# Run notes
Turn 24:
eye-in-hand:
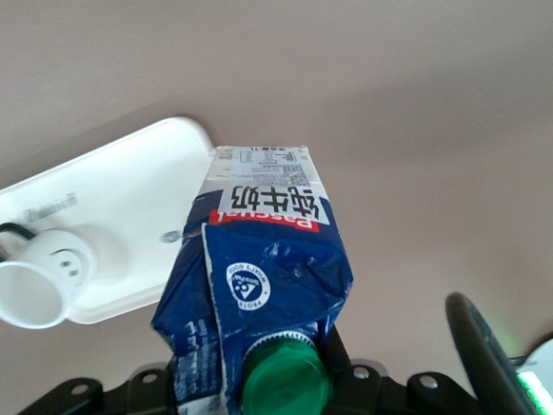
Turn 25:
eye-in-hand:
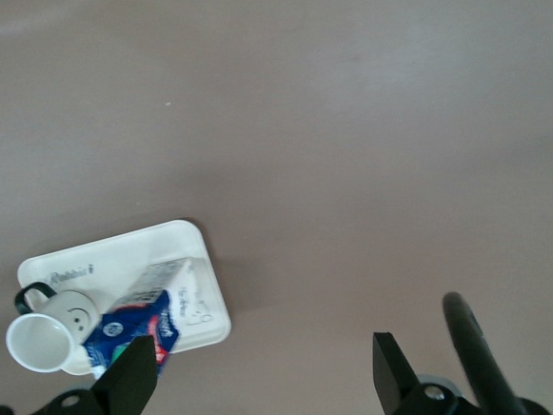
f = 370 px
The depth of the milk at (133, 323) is 16.9 in.
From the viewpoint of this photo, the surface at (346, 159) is 21.9 in away.
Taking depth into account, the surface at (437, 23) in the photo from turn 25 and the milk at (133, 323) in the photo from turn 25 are 22.1 in apart.
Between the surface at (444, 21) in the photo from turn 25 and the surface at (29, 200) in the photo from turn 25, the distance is 26.6 in.
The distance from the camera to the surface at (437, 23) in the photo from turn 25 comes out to 19.9 in.
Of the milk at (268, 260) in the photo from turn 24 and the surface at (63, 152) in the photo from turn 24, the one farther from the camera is the surface at (63, 152) in the photo from turn 24.
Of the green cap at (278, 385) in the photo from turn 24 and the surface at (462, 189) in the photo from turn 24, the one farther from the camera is the surface at (462, 189) in the photo from turn 24.
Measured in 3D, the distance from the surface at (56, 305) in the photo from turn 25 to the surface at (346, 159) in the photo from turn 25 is 19.4 in.
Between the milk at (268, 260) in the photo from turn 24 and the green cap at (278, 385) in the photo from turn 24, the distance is 1.6 in.
